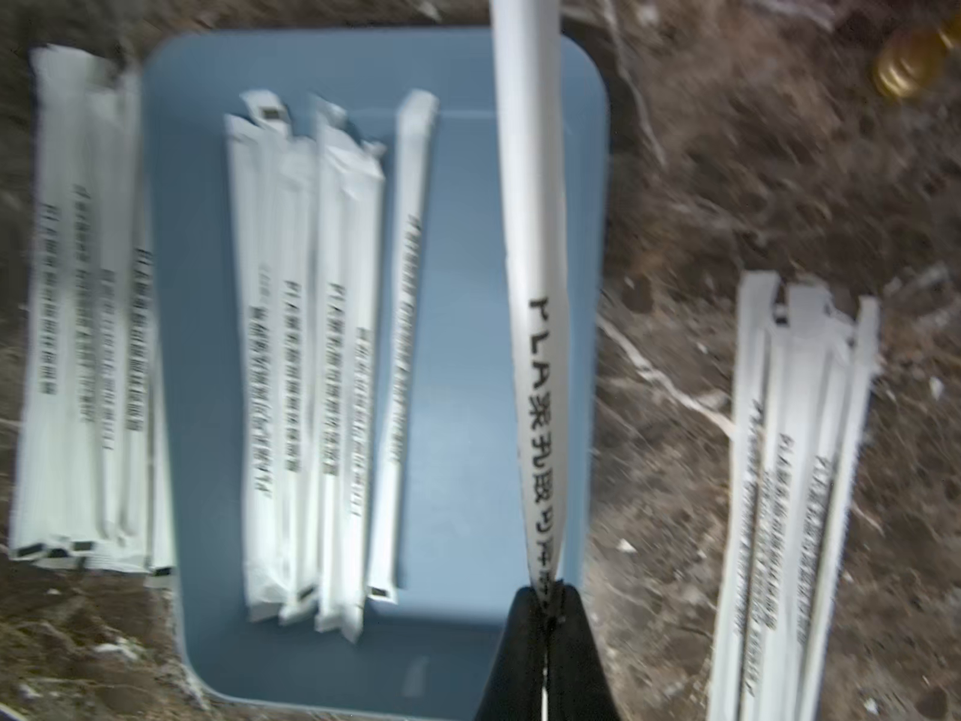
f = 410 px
To be in line with the storage box at [462, 350], the fingertips should slide 4.1 centimetres left.
In camera coordinates, the storage box at [462, 350] has a depth of 20.2 centimetres.
